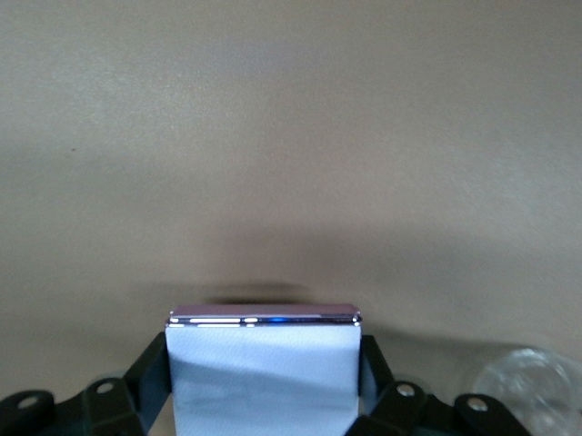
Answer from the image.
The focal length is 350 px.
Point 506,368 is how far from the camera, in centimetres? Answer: roughly 18.1 cm
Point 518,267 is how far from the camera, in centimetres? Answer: roughly 17.5 cm
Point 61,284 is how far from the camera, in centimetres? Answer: roughly 16.7 cm
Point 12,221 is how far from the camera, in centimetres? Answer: roughly 16.3 cm
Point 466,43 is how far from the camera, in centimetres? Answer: roughly 16.2 cm
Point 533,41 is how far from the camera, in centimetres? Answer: roughly 16.3 cm
